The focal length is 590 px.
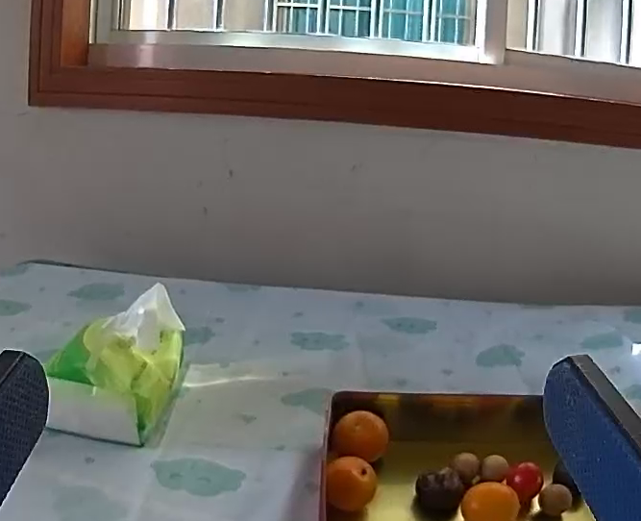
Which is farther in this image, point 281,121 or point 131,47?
point 131,47

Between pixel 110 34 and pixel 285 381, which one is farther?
pixel 110 34

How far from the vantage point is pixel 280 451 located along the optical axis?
18.51 inches

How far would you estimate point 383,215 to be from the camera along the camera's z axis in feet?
2.916

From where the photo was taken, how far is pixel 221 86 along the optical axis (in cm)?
85.1

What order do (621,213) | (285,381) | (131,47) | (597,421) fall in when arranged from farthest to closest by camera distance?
(131,47) > (621,213) > (285,381) > (597,421)

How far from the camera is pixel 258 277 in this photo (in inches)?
37.04

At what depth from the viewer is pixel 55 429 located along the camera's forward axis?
0.451 m

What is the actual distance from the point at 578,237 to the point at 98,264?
2.593 ft

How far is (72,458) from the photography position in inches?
16.62

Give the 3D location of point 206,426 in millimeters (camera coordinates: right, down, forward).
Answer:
(-97, 145, 492)

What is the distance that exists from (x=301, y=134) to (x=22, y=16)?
53.1 centimetres

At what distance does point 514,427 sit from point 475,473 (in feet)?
0.242

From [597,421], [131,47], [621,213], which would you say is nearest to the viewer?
[597,421]

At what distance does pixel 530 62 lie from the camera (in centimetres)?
88.3

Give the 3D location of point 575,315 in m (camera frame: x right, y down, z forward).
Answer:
(0.349, 0.083, 0.761)

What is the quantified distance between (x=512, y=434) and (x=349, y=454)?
157mm

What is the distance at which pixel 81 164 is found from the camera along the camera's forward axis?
0.924m

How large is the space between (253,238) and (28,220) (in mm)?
419

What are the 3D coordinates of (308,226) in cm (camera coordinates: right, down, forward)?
(-1.9, -5.2, 90.7)

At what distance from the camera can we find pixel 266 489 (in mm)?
422

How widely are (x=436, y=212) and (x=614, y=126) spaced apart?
30.7 cm
